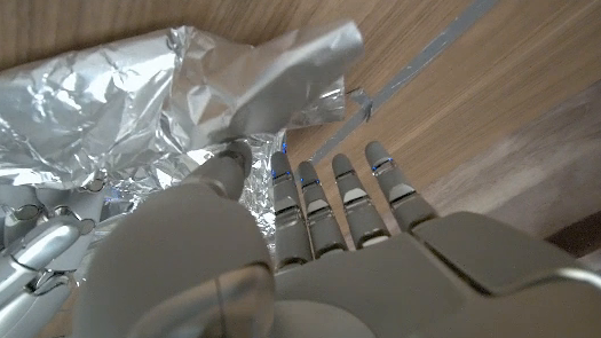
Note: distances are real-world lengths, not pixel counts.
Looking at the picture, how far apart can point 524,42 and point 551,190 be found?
0.655 ft

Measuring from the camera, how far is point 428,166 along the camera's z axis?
403 mm

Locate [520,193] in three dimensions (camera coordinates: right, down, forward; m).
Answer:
(0.302, 0.032, 0.368)

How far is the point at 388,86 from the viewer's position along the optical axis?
0.24 meters

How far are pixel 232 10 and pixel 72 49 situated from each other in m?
0.09

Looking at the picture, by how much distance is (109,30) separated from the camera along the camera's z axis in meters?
0.14

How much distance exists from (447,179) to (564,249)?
0.16m

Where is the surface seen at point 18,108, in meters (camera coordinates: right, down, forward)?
(-0.153, -0.030, 0.132)

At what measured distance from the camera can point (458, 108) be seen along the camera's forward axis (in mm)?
301

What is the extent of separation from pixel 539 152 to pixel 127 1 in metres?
0.48

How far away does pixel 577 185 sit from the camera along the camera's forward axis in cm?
32.9

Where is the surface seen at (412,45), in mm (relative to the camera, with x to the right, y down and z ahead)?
(87, -89, 213)

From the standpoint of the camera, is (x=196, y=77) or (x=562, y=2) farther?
(x=562, y=2)

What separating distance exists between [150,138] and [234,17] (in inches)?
3.24

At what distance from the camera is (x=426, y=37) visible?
0.691ft

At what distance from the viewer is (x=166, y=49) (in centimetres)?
13.7

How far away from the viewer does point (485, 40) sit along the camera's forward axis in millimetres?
234

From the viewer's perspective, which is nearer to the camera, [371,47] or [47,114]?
[47,114]

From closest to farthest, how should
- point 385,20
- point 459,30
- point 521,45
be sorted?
point 385,20
point 459,30
point 521,45

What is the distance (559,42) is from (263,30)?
0.29m

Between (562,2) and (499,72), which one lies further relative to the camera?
(499,72)

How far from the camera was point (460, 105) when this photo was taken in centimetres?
29.9

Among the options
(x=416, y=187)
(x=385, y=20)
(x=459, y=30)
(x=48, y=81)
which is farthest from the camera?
(x=416, y=187)
